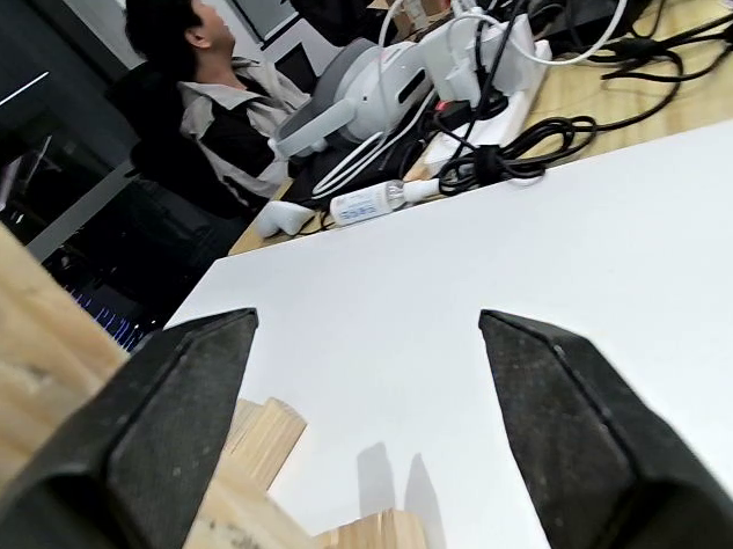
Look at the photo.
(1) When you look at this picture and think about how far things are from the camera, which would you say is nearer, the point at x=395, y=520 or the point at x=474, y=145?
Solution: the point at x=395, y=520
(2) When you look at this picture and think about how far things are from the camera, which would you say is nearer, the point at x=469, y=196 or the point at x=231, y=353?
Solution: the point at x=231, y=353
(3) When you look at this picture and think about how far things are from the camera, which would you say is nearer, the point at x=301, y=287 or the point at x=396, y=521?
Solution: the point at x=396, y=521
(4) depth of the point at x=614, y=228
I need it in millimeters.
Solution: 229 mm
